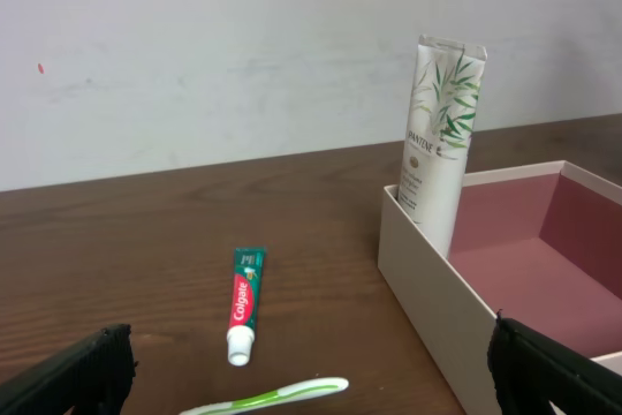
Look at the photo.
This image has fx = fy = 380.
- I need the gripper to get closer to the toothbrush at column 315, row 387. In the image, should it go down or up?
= down
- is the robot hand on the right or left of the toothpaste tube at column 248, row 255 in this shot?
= right
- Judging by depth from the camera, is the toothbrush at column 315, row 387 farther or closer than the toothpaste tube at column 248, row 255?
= closer
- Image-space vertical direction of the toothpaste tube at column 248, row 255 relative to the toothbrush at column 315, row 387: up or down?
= up
